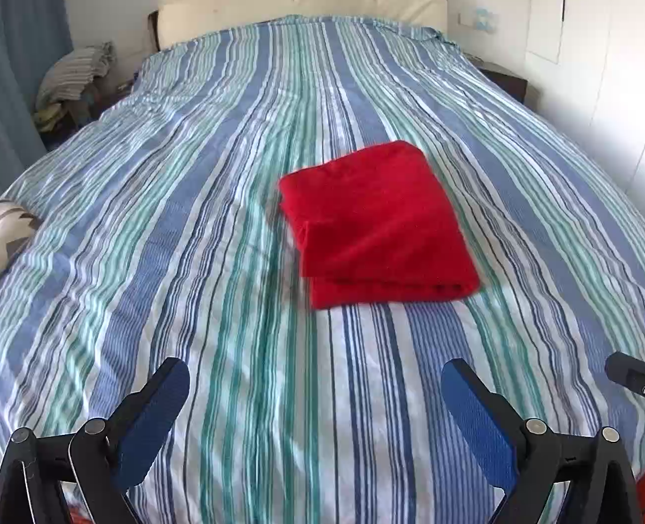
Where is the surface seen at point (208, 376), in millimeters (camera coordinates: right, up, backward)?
(-100, -100, -243)

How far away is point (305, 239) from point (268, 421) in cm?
17.3

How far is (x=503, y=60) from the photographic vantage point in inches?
56.22

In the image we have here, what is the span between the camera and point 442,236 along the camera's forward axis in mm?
298

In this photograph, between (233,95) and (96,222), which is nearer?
(96,222)

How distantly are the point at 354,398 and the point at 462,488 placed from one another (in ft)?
0.396

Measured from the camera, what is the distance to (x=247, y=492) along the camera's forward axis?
0.178m

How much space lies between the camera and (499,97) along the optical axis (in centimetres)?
78.1

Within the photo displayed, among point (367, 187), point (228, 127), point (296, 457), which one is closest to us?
point (296, 457)

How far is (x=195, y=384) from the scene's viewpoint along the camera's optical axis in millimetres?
237

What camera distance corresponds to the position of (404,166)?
0.387 m

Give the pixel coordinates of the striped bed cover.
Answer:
[237, 251]

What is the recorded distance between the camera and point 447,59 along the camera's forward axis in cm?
111.8

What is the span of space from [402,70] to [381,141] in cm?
69.4

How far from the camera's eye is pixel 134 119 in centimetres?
84.6

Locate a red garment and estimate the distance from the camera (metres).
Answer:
[379, 226], 0.316 metres

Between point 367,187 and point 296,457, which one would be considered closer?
point 296,457

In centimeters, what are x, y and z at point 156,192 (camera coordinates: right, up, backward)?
(-27.8, 11.9, -45.5)

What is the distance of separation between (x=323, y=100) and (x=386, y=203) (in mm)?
558
